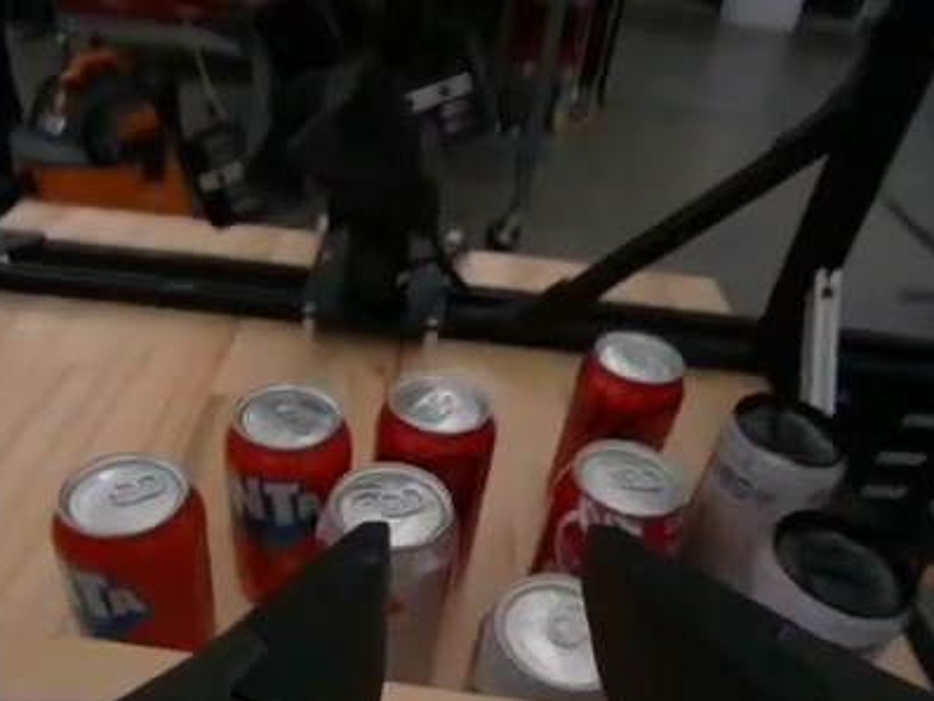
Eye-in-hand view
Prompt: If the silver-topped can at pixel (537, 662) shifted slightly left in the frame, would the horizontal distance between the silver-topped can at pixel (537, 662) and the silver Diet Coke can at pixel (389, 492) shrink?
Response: yes

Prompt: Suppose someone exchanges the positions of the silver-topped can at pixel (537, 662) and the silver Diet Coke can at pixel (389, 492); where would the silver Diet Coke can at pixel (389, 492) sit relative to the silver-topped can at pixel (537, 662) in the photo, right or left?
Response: right

